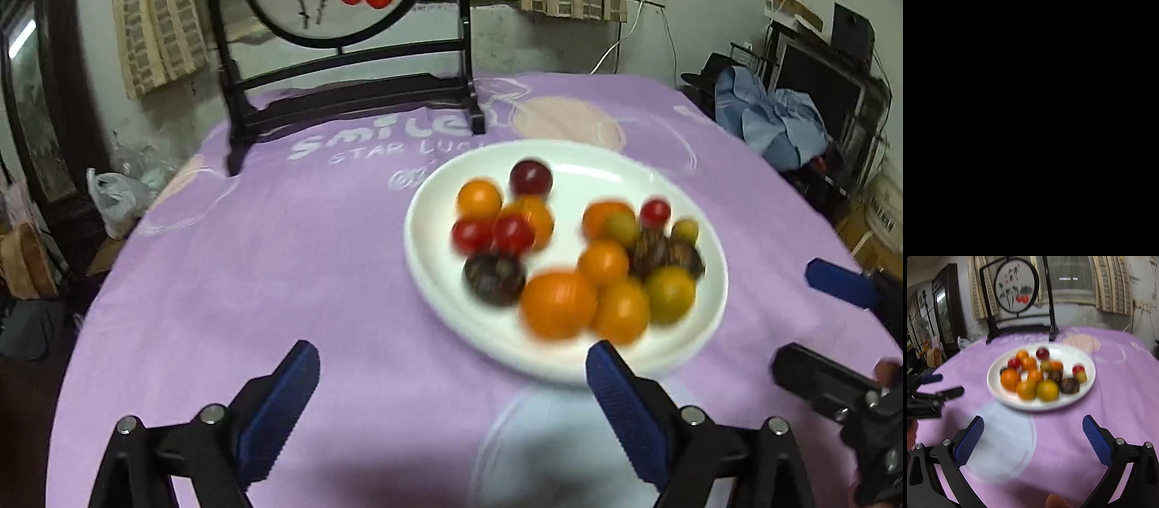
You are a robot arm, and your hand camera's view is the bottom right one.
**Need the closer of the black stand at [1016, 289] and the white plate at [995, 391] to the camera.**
the white plate

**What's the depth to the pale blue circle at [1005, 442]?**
about 6.7 inches

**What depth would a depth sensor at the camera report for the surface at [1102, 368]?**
about 10.7 inches

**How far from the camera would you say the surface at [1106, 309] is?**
about 23.8 inches

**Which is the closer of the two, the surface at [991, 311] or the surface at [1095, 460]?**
the surface at [1095, 460]

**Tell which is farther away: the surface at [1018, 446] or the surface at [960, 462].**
the surface at [1018, 446]

